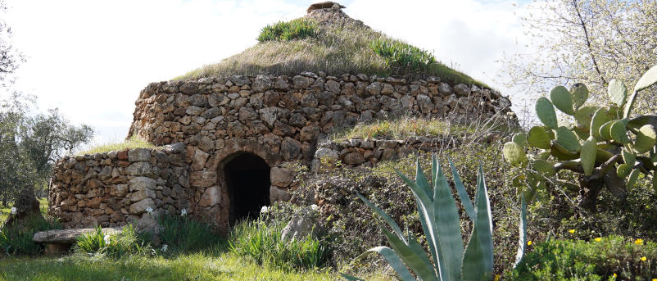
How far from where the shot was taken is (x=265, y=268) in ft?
20.5

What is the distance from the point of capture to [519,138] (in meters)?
5.28

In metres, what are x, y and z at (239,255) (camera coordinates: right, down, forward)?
(-1.19, 1.53, 7.03)

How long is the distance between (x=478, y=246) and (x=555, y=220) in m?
1.89

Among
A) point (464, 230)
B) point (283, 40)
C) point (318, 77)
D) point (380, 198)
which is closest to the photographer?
point (464, 230)

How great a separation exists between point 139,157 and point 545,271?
7.57 meters

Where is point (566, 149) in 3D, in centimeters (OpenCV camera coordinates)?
(201, 8, 478)

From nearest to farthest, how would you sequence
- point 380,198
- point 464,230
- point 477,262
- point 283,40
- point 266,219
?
1. point 477,262
2. point 464,230
3. point 380,198
4. point 266,219
5. point 283,40

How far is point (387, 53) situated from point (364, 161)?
394 cm

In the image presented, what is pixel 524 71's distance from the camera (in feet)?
28.8

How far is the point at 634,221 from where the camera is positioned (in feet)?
16.4

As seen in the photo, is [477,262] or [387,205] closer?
[477,262]

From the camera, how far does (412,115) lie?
34.8 feet

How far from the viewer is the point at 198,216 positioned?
392 inches

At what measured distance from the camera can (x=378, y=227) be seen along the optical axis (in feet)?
18.5

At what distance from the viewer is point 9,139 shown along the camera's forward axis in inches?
431

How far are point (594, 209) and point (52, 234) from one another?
7939mm

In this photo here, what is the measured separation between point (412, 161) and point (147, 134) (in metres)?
6.23

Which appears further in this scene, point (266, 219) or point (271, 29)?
point (271, 29)

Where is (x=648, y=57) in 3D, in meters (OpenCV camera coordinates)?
(3.74, -0.96, 6.77)

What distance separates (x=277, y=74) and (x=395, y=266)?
23.7 ft

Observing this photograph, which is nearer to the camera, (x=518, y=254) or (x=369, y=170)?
(x=518, y=254)

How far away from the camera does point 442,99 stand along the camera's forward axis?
10918 millimetres
